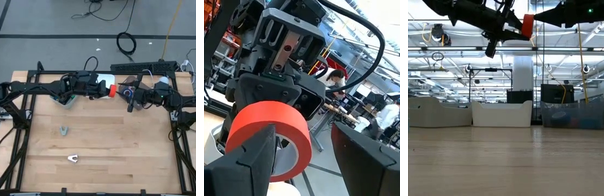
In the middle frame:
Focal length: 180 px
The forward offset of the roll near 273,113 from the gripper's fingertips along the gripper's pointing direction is 0.010 m.
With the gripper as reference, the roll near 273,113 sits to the left.
